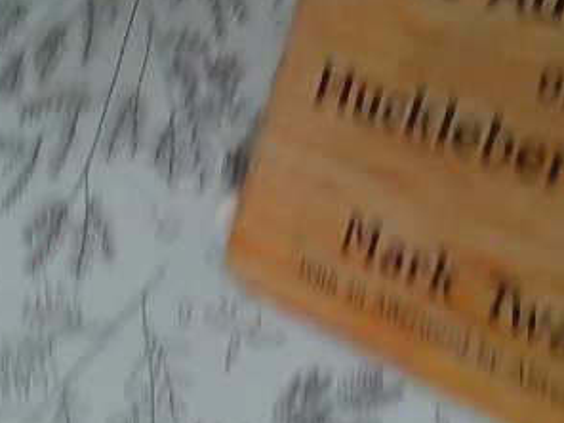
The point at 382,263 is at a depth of 13.1 cm.
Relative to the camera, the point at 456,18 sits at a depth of 12.2 cm.
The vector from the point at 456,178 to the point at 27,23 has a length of 13.3 cm.
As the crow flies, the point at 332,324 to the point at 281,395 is 4.1 cm.
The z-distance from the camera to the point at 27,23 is 20.1 cm.
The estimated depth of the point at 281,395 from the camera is 17.1 cm.
